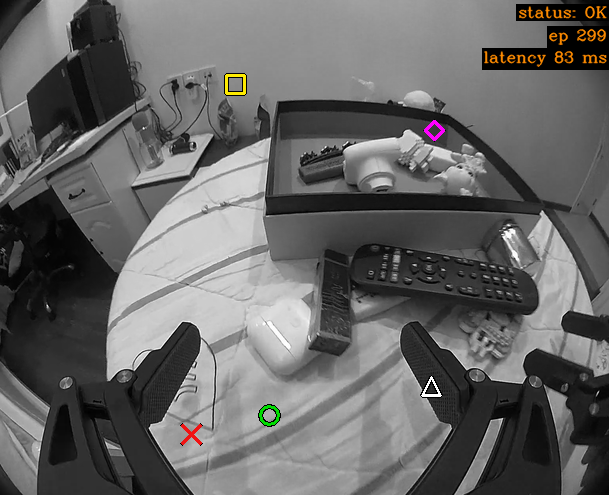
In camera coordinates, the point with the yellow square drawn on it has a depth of 88.6 cm.
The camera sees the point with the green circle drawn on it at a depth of 11.2 cm.
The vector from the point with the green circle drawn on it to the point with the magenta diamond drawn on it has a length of 42.2 cm.
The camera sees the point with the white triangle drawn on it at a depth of 7.2 cm.
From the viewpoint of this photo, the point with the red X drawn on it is 10.0 cm away.
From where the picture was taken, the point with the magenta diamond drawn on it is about 31.9 cm away.
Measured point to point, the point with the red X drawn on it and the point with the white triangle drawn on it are 13.1 cm apart.
